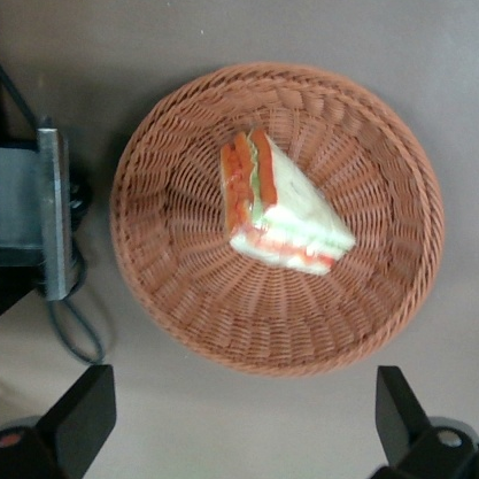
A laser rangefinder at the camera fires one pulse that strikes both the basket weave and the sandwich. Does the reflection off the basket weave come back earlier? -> No
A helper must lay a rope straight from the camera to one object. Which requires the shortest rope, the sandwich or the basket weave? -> The sandwich
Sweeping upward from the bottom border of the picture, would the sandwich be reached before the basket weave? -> No
